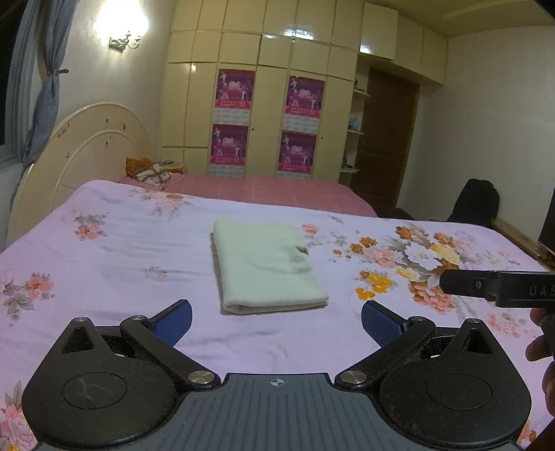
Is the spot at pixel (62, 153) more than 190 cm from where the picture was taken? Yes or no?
No.
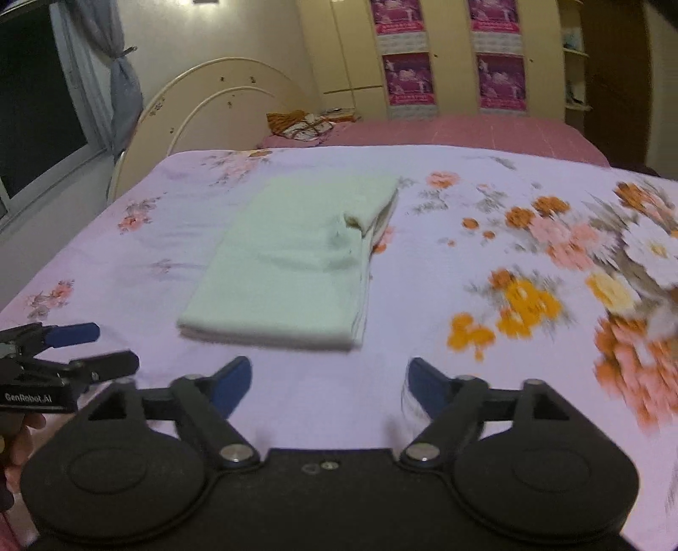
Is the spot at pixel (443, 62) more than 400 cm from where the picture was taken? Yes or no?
No.
